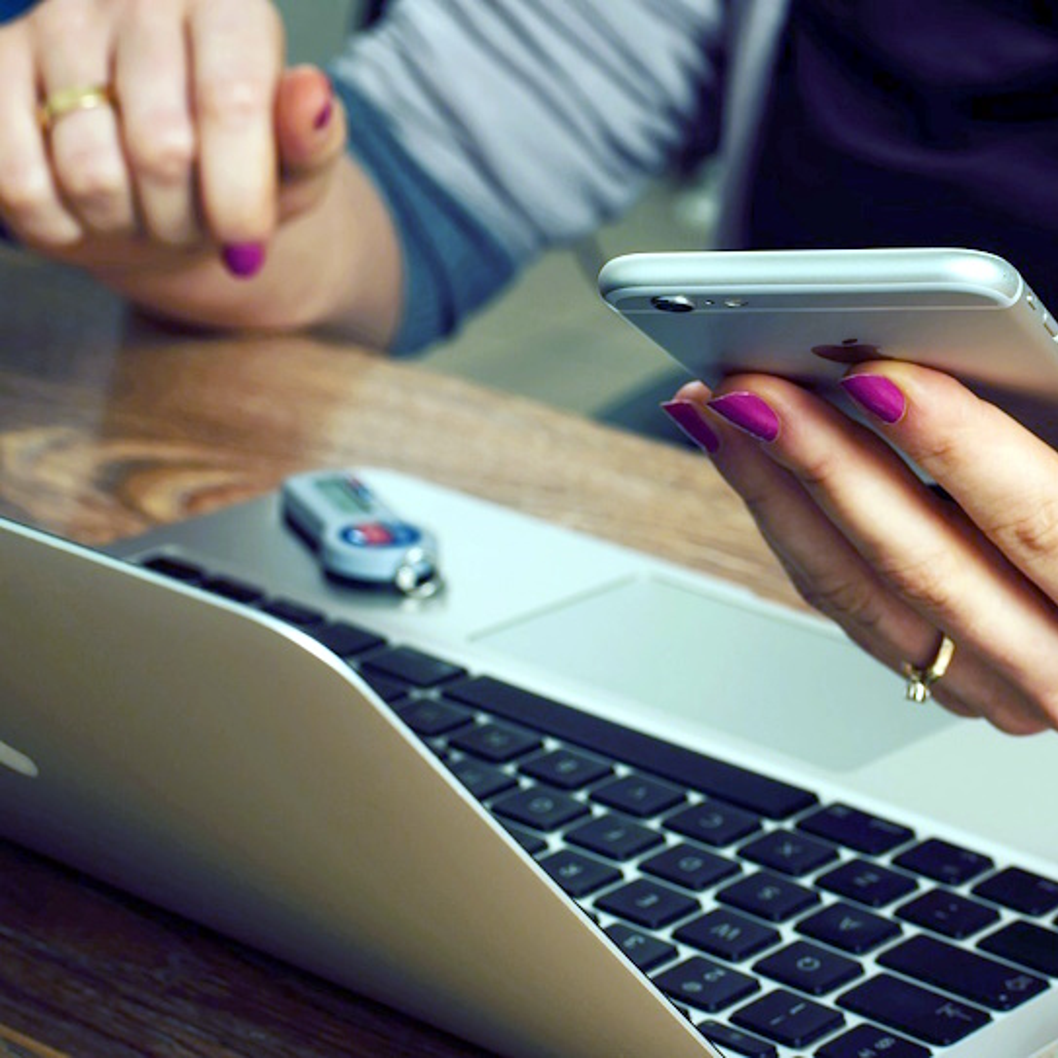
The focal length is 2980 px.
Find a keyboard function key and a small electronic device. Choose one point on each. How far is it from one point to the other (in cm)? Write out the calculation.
Keyboard function key: pixel (963, 973), depth: about 50.4 cm
Small electronic device: pixel (868, 326), depth: about 48.0 cm
Gap across the image: about 10.9 cm
Depth gap = 50.4 - 48.0 = 2.4 cm
Distance = sqrt(gap across the image^2 + depth gap^2) = sqrt(10.9^2 + 2.4^2) = 11.2 cm
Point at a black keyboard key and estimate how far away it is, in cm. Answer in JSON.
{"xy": [634, 747], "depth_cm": 57.5}
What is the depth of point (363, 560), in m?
0.644
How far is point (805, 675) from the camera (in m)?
0.632
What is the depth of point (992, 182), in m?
0.843
